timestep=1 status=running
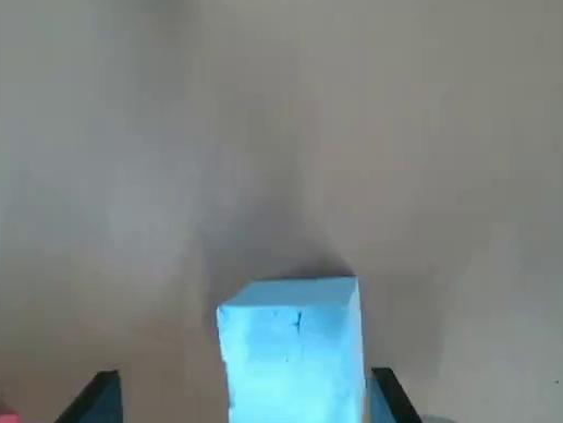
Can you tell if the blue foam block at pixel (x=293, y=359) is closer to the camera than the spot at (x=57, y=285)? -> yep
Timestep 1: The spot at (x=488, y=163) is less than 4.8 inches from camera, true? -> nope
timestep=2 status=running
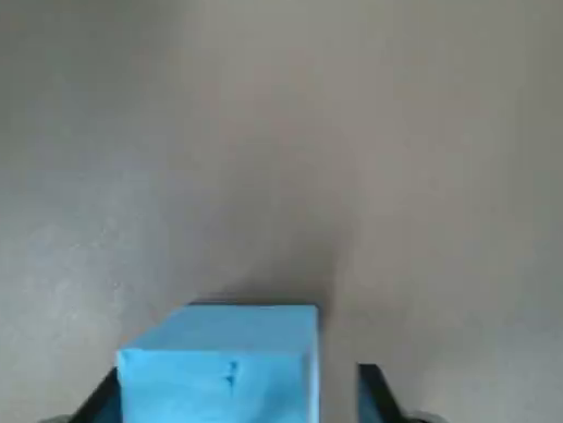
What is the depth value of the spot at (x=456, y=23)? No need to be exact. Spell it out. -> seven inches
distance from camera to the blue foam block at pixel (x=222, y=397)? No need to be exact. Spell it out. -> five inches
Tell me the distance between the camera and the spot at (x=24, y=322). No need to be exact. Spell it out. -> eight inches
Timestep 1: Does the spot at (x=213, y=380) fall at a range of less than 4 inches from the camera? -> nope
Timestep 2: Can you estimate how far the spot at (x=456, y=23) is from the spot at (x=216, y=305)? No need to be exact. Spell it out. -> six inches
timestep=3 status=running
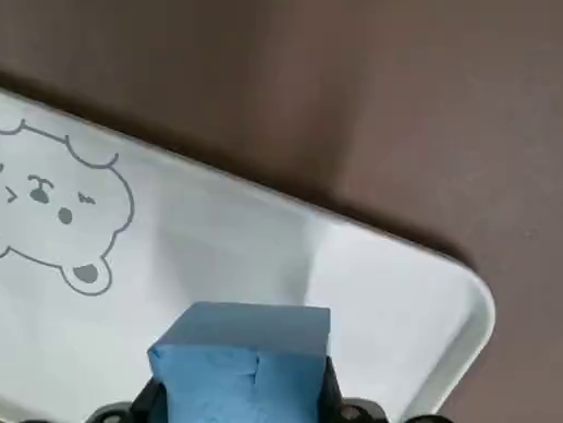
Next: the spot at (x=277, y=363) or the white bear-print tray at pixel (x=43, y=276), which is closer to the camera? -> the spot at (x=277, y=363)
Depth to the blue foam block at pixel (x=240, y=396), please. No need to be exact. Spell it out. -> five inches
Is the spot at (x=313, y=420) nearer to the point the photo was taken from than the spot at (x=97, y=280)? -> yep
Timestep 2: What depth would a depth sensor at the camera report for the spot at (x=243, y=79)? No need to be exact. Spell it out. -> seven inches
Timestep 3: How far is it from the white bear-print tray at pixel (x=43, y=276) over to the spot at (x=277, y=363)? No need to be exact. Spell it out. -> seven inches
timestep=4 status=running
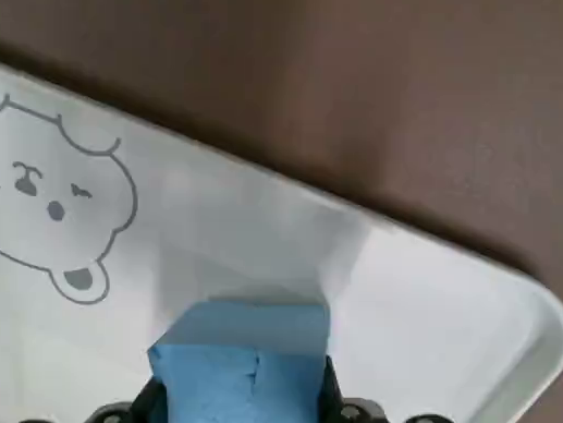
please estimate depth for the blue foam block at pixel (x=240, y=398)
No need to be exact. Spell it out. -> five inches
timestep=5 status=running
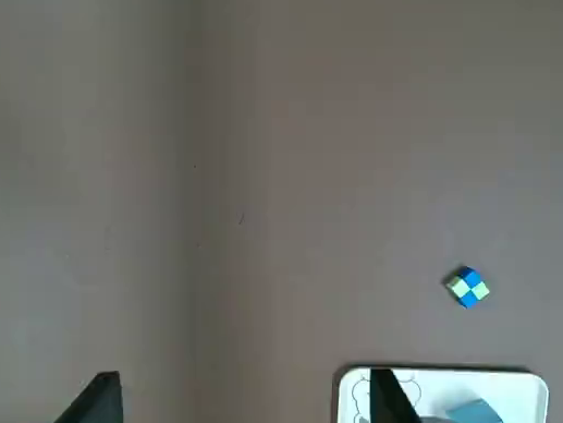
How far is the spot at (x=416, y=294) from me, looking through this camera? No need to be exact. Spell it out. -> twenty-four inches
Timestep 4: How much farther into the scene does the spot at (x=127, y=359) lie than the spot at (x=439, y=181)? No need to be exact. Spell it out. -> two inches
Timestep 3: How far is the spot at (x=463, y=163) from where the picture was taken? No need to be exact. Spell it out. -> seven inches
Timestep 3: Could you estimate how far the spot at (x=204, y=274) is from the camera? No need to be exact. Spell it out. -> nine inches
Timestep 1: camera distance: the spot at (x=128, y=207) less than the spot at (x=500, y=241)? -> nope
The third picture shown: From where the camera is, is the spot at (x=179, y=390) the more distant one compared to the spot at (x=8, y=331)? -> nope
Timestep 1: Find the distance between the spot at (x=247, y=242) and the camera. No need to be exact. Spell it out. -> ten inches
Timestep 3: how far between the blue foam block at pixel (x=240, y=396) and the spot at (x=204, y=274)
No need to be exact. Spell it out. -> four inches
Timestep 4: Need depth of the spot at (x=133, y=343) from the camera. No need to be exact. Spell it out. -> eight inches
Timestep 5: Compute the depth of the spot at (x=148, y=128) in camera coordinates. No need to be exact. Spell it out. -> twenty-three inches
